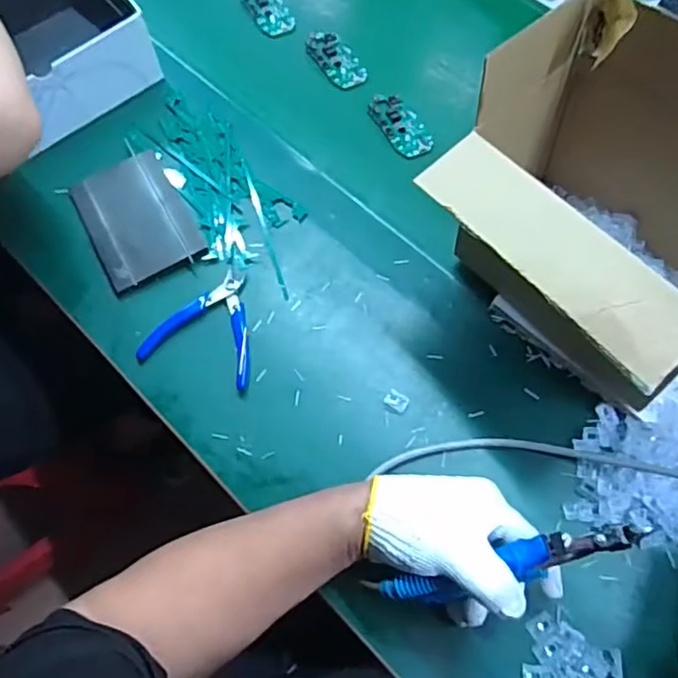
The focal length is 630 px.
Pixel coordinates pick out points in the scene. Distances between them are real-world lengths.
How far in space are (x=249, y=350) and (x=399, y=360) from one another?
0.142 metres

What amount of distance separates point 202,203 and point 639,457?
0.485 meters

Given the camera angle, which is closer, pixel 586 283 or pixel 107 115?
pixel 586 283

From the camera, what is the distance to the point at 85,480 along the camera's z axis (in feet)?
3.457

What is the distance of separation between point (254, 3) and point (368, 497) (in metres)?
0.665

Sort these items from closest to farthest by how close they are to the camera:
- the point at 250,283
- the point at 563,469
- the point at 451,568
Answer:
the point at 451,568 → the point at 563,469 → the point at 250,283

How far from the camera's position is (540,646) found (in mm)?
487

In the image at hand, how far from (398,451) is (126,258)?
33.0 cm

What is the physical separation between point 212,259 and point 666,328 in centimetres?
41.7

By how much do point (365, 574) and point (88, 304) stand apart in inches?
14.34

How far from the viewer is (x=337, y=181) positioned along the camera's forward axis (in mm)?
689

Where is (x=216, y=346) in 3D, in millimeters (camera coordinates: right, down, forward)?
(-118, 8, 602)

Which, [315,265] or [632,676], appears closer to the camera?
[632,676]

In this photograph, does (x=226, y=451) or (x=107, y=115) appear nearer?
(x=226, y=451)

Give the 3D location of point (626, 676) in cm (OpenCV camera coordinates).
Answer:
(21.9, 25.7, 47.7)

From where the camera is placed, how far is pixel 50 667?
0.329 metres

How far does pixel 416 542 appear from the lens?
42.6cm

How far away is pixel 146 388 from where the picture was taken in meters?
0.584

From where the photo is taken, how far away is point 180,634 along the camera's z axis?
430 mm

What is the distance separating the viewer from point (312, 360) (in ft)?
1.941

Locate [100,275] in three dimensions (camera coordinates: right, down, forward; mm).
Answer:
(-237, -63, 624)

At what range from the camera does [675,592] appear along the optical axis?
512mm

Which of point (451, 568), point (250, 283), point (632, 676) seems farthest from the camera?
point (250, 283)
